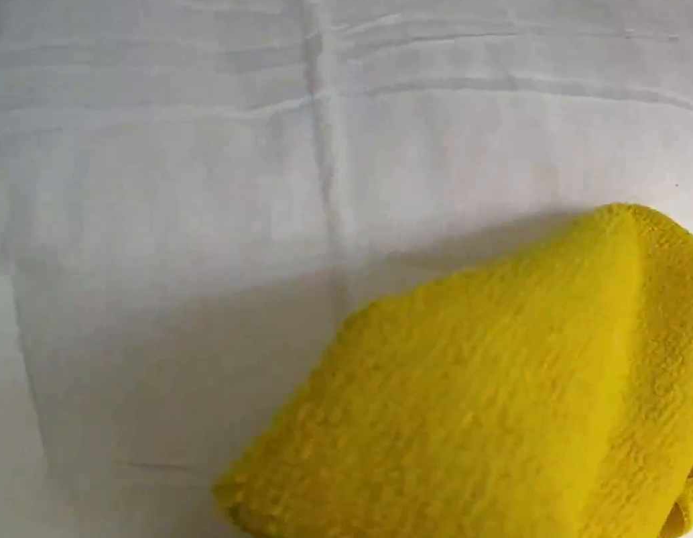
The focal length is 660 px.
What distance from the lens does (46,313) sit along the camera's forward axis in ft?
0.610

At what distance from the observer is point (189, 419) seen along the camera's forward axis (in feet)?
0.613

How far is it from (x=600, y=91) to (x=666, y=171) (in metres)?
0.039

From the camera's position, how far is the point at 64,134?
202 mm

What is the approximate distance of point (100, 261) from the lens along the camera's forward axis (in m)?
0.190

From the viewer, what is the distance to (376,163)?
208 millimetres

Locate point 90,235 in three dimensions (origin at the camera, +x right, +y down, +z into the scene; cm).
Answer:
(-6.9, -1.0, 19.1)

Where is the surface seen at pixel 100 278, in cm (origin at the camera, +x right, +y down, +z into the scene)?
(-6.6, 0.2, 18.9)

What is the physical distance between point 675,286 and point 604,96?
9.3cm

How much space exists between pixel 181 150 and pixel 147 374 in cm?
6.5

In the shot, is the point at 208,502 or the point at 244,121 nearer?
the point at 208,502

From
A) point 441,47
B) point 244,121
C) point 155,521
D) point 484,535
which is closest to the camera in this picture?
point 484,535

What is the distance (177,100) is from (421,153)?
0.244 feet

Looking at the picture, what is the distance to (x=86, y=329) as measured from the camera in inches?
7.33

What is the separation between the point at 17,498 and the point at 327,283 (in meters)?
0.103

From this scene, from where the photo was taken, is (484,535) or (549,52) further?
(549,52)

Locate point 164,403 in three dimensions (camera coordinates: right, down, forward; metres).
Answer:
(-0.051, 0.036, 0.186)

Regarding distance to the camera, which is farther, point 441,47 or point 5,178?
point 441,47

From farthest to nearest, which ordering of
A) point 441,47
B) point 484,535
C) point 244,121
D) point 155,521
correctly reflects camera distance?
point 441,47 → point 244,121 → point 155,521 → point 484,535

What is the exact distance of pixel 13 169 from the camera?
0.195 metres

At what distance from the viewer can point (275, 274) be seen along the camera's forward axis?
192 mm

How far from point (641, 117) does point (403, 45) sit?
3.52 inches

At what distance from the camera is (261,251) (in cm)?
19.3
